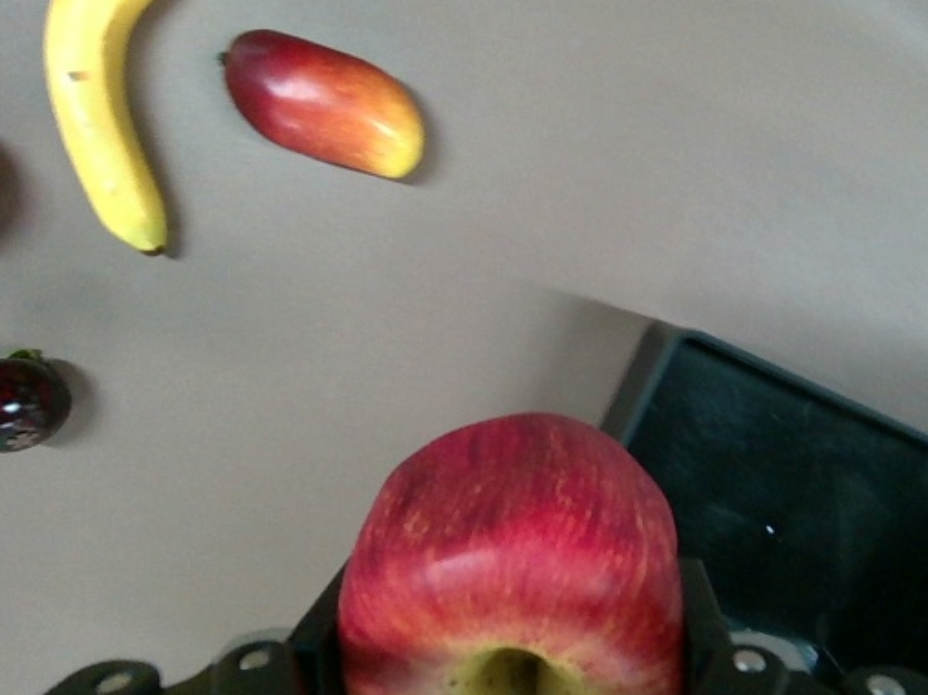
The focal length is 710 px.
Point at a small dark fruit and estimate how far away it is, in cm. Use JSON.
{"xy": [13, 401], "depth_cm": 43.3}
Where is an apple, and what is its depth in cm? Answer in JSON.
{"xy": [513, 604], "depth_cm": 12.0}
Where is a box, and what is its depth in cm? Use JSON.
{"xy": [835, 502], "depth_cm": 52.7}
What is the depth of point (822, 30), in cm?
46.3
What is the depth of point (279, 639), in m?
0.122
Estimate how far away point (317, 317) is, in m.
0.479
